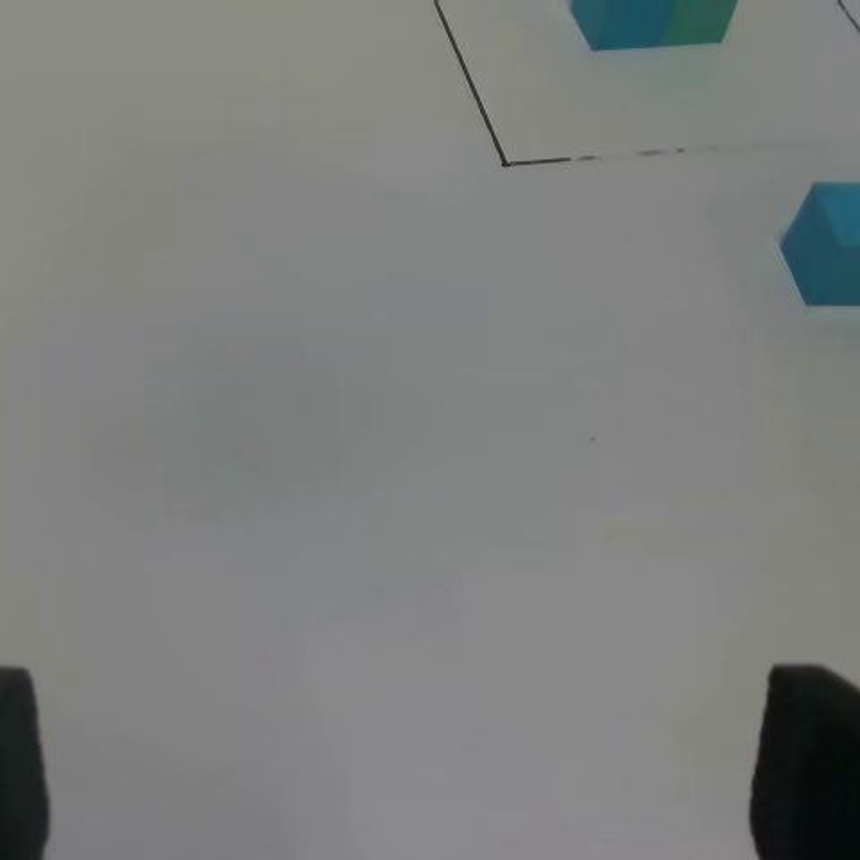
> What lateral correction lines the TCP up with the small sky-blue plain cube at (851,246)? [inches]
Right 8.0 in
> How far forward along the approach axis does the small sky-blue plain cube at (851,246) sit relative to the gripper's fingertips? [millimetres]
Approximately 369 mm
